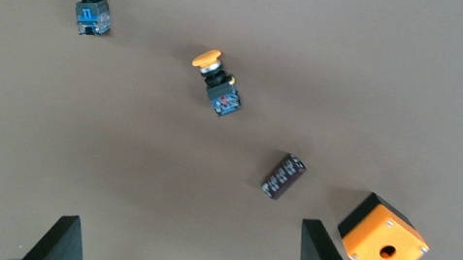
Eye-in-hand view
From the camera's view, which side of the red-capped button at x=89, y=3 should you push, left or right, to slide it toward the orange-capped button at x=217, y=83?
left
If the gripper ignored the item closer to the image's top edge, which of the red-capped button at x=89, y=3 or the black block at x=282, y=177 would it pick?
the black block
Would choosing the red-capped button at x=89, y=3 be an error if the request was for whichever of the red-capped button at x=89, y=3 and the black block at x=282, y=177 is further left in the image?
no
From the camera's view, if the gripper moved a little rightward, would the space between it and the black block at x=282, y=177 get smaller or larger?
smaller
